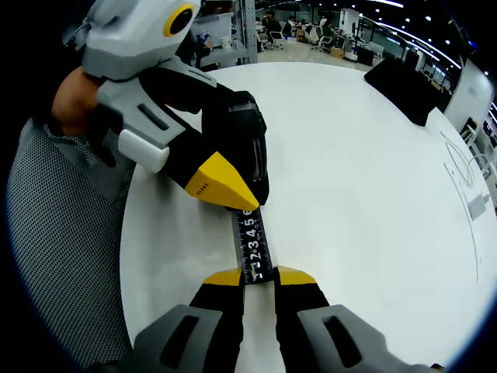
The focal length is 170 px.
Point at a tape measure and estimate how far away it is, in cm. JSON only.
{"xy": [251, 242], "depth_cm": 12.4}
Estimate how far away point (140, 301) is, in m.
0.106
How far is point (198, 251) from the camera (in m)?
0.134
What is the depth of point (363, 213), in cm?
14.0
